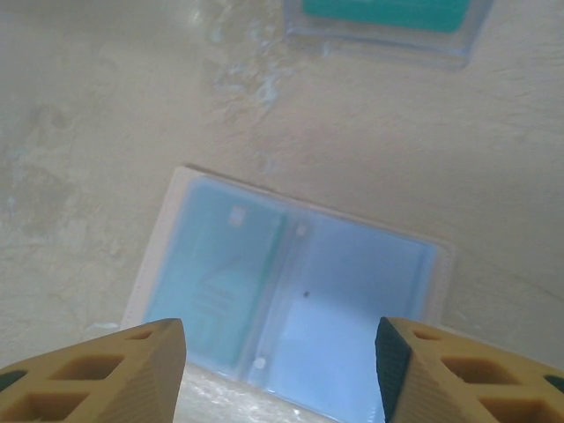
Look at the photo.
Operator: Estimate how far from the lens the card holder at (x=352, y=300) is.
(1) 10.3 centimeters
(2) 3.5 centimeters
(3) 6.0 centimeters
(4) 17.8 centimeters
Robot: (4)
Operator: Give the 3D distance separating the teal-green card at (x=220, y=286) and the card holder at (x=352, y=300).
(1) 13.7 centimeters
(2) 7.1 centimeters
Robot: (2)
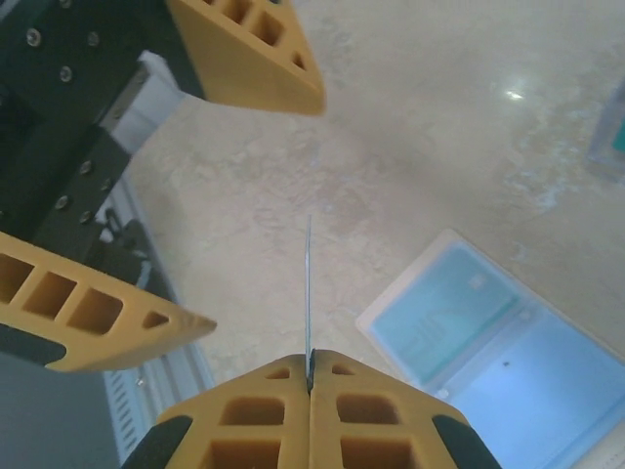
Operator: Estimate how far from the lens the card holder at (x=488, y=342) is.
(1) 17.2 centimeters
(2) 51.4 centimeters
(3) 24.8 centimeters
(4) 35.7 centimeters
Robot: (3)
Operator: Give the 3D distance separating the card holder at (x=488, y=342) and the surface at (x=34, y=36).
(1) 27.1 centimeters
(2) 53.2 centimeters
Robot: (1)
